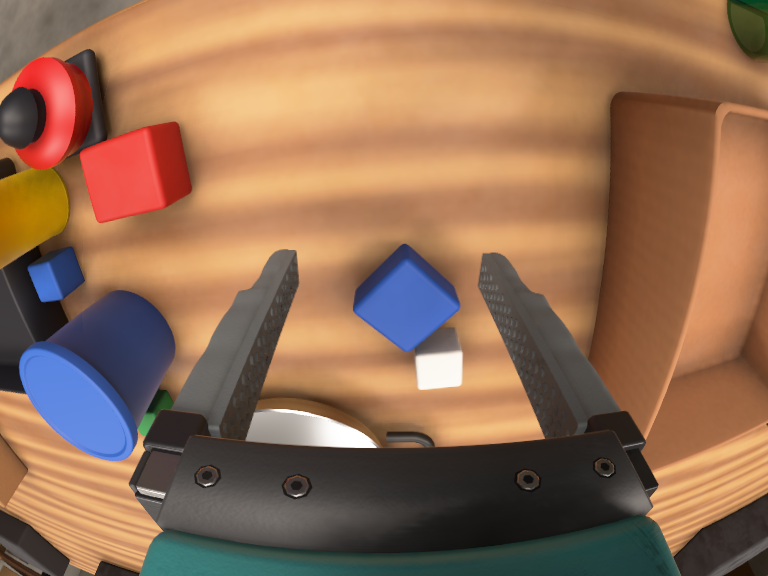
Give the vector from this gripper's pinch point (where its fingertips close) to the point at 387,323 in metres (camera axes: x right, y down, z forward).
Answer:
(0.000, 0.031, 0.071)

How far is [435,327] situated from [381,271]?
0.161ft

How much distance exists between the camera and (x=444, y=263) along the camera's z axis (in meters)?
0.253

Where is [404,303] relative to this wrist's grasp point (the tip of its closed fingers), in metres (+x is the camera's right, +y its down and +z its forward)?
(0.010, 0.018, 0.064)

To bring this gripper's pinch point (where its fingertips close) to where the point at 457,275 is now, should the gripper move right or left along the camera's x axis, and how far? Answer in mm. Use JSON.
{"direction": "right", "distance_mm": 47}

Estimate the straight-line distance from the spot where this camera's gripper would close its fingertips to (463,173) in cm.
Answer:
9.5

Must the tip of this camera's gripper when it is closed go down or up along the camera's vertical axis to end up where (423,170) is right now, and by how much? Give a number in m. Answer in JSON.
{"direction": "up", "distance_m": 0.062}

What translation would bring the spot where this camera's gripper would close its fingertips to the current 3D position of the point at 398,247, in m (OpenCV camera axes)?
(0.007, -0.017, 0.075)

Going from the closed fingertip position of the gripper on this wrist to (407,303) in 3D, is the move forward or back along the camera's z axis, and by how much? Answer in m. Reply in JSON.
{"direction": "forward", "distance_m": 0.064}

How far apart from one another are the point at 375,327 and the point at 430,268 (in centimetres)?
5.1

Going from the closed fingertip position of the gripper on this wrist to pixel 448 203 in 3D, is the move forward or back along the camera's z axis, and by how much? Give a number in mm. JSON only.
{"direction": "forward", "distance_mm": 66}

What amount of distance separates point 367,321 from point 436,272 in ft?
0.178

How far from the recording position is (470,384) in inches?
11.89

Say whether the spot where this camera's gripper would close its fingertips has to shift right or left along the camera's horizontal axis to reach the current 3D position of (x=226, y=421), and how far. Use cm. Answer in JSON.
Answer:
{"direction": "left", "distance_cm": 3.8}

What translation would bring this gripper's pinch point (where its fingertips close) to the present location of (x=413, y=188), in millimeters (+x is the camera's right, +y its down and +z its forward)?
(16, -52, 62)

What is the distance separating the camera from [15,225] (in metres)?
0.171

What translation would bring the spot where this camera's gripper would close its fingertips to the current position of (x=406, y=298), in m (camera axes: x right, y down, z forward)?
(0.011, 0.015, 0.063)

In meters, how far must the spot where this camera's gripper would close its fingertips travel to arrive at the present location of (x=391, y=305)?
0.068

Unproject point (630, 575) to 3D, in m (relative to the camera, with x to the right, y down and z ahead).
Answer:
(0.035, 0.041, 0.036)

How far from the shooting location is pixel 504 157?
21.9 cm
